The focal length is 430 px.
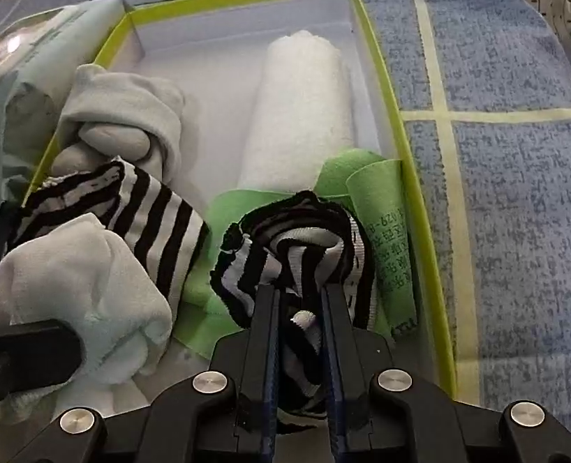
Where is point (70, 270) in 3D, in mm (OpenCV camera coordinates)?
(-56, 11, 102)

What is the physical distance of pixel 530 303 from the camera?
0.133 m

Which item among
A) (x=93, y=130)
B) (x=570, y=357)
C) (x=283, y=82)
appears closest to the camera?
(x=570, y=357)

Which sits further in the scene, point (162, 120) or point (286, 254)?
point (162, 120)

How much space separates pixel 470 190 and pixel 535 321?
0.063 meters

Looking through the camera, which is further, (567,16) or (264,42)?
(567,16)

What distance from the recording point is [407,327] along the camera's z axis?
0.124 meters

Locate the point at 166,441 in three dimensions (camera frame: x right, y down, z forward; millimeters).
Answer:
(-20, 36, 65)

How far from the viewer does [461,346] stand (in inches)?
5.18

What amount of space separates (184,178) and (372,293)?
0.109m

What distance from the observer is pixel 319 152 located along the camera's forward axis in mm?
158

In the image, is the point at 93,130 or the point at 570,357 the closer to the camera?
the point at 570,357

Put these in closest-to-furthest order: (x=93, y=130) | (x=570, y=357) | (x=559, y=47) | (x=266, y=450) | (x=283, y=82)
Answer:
1. (x=266, y=450)
2. (x=570, y=357)
3. (x=93, y=130)
4. (x=283, y=82)
5. (x=559, y=47)

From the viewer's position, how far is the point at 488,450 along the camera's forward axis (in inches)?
2.53

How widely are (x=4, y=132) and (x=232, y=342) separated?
0.153 m

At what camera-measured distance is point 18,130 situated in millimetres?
173

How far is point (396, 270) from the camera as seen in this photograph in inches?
4.95

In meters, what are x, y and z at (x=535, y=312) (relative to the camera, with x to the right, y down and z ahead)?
(0.087, 0.030, 0.130)

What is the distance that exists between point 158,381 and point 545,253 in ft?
0.489

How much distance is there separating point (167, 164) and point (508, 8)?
23.9 centimetres

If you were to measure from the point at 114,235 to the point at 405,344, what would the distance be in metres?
0.091

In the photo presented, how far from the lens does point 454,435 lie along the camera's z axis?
6.4 cm

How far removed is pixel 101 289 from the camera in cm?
10.6
